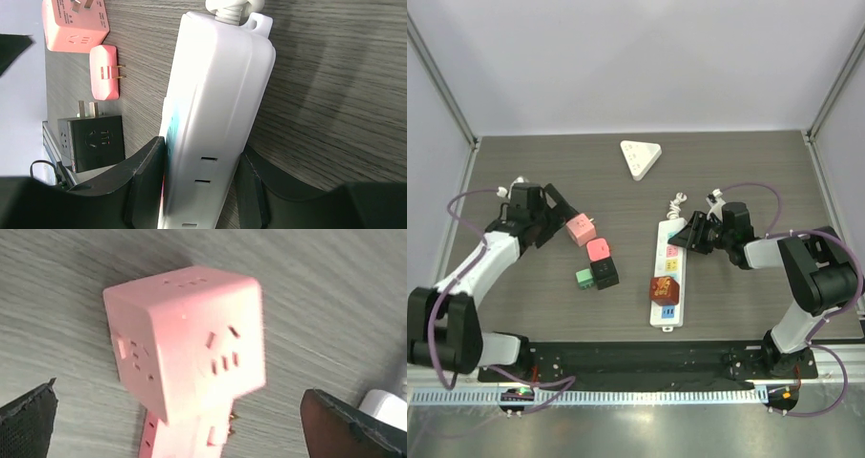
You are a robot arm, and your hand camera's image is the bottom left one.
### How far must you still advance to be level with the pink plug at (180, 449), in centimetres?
3.2

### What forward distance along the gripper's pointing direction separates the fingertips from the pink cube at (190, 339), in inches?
1.5

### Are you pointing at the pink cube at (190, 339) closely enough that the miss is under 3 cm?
yes

